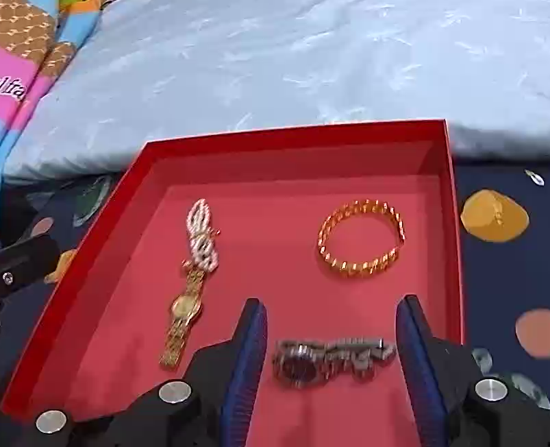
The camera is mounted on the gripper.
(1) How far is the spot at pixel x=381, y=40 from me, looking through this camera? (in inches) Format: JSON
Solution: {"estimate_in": 15.8}
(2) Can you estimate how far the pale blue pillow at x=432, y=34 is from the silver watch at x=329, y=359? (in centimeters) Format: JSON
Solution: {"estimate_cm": 35.0}
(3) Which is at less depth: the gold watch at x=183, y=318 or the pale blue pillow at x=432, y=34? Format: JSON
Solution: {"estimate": "gold watch"}
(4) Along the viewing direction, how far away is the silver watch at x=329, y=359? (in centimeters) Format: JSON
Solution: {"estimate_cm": 21.2}
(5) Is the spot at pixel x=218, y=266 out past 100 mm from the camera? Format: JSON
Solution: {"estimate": true}
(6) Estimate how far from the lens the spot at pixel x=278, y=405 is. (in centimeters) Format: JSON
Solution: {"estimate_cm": 21.4}
